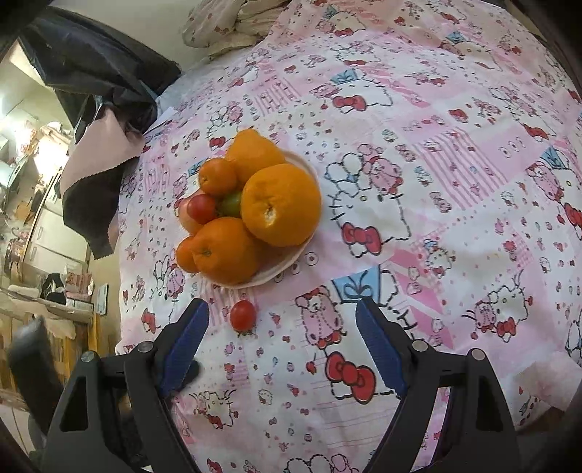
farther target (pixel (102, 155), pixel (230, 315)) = pixel (102, 155)
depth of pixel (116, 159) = 43.5 cm
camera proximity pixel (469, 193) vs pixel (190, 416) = pixel (469, 193)
